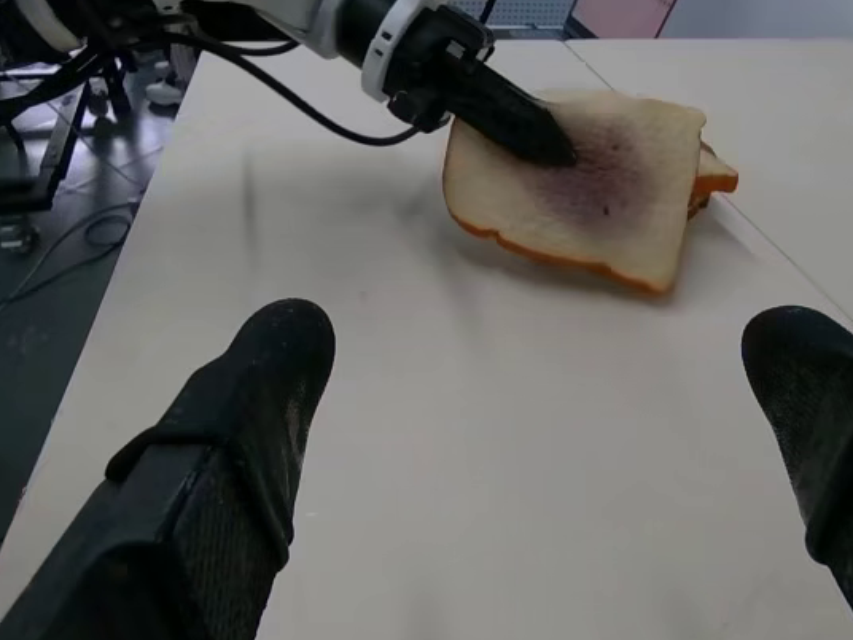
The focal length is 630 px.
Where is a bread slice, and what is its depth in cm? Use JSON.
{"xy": [608, 215], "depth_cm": 34.5}
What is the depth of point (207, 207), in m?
0.388
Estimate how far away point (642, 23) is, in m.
1.016
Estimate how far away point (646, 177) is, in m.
0.352
